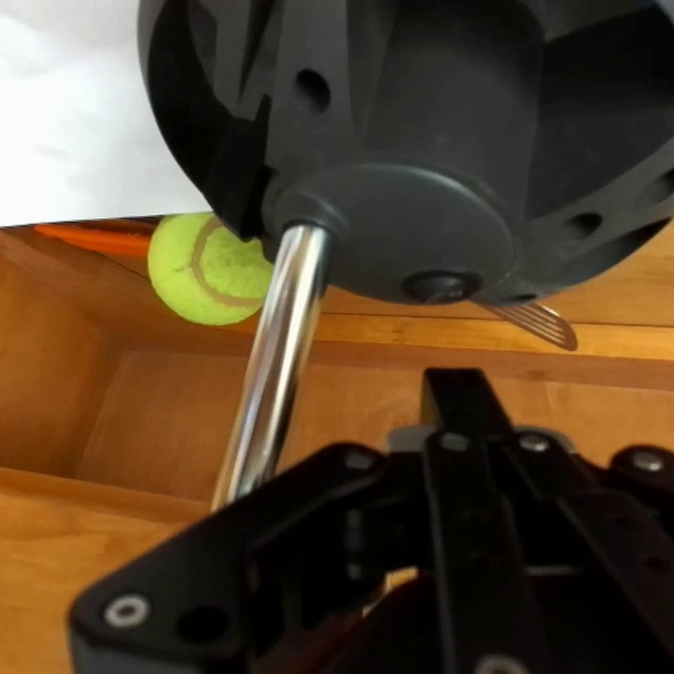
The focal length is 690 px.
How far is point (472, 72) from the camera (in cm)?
16.8
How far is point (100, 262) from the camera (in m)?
0.43
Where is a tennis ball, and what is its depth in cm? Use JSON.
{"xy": [211, 270], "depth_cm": 31.0}
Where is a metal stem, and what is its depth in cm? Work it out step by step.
Pixel: (302, 260)
Edges: (248, 363), (298, 376)
Size in the image = √((298 − 248)² + (376 − 363)²) = 52 px
Actual size ≈ 1.3 cm
Distance = focal length × actual size / size in the image = 690 × 1.3 / 52 = 17.2 cm
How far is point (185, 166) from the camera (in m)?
0.22
